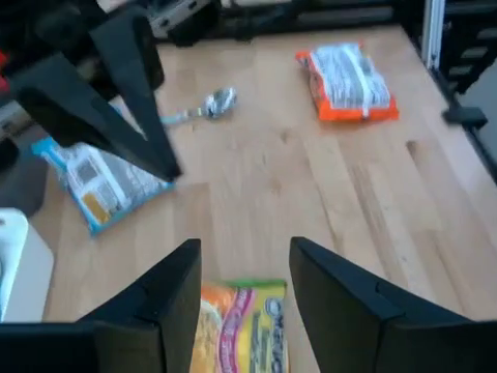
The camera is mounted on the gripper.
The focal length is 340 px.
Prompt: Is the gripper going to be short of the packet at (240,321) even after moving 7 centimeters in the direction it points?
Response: yes

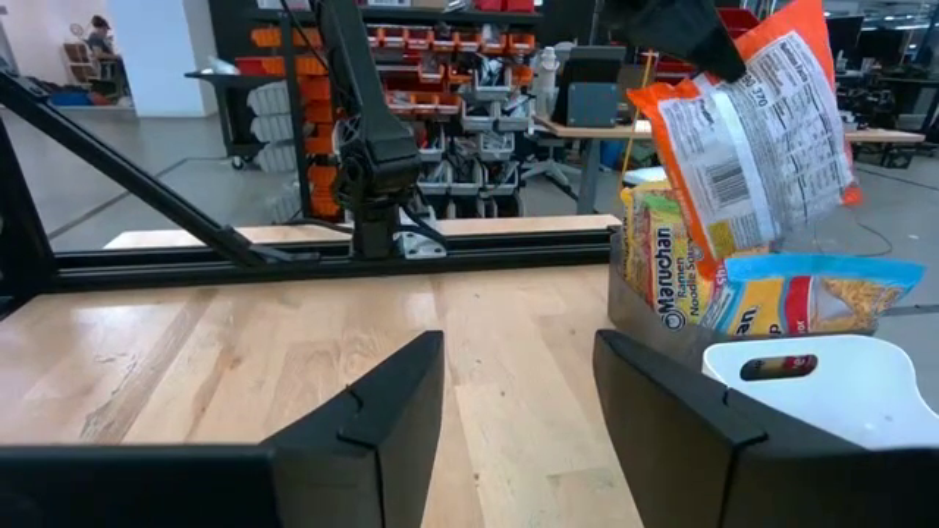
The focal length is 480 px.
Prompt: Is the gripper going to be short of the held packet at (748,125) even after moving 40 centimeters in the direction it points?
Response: no

